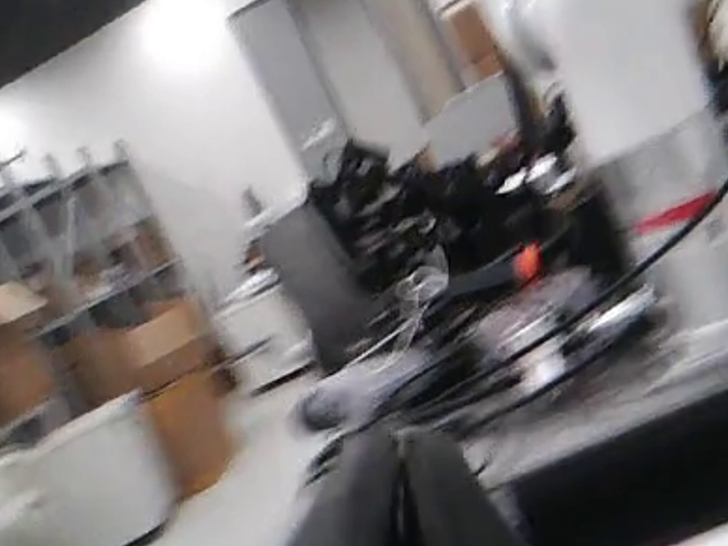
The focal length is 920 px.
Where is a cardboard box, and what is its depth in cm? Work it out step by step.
Location: (186, 413)
Opposite edges: (175, 382), (214, 483)
Size in pixels = sqrt((214 - 175)^2 + (483 - 382)^2) = 108 px
Real size: about 39.5 cm
Depth = focal length * real size / size in pixels = 920 * 39.5 / 108 = 336.5 cm
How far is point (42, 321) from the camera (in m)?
3.905
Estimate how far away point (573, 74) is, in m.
0.674
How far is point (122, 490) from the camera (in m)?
3.107
